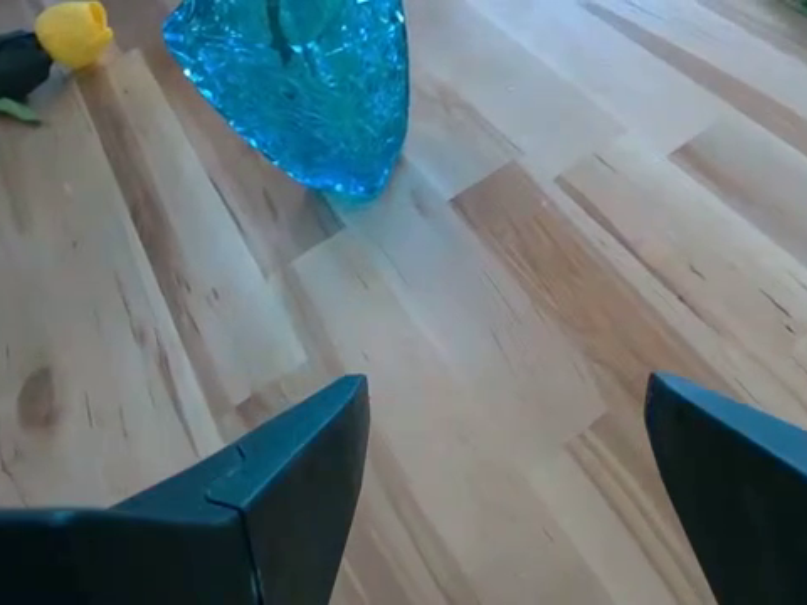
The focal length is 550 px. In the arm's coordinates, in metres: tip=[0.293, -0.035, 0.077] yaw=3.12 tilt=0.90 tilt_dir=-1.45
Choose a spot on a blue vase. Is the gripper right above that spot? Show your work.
Blue vase: at (298, 88)
Where the gripper would land: (543, 490)
Gap right in the image ≈ -0.075 m
Gap up in the image ≈ 0.129 m
Image right, in the arm's axes = (cos(yaw), sin(yaw)) = (cos(3.12), sin(3.12)) = (-1.000, 0.022)
Image up, in the arm's axes = (-sin(yaw), cos(yaw)) = (-0.022, -1.000)
Move = gap right × image right + gap up × image up = -0.075 × (-1.000, 0.022) + 0.129 × (-0.022, -1.000) = (0.072, -0.131) m
Target = tip + move = (0.293, -0.035) + (0.072, -0.131) = (0.365, -0.166) m
Length of the move = √(0.072² + (-0.131)²) = 0.149 m
Lined up (within 0.02 m)? 0.149 ≥ 0.02, so no
